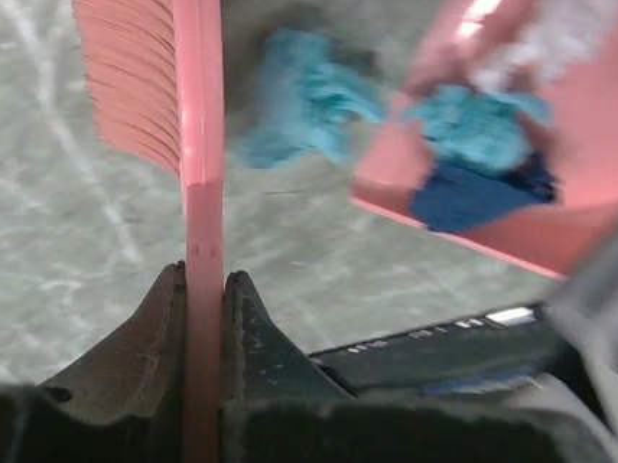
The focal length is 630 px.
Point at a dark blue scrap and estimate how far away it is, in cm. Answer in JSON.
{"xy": [461, 199], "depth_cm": 24.4}
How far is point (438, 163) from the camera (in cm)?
23.7
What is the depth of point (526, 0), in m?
0.200
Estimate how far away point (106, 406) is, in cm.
7.2
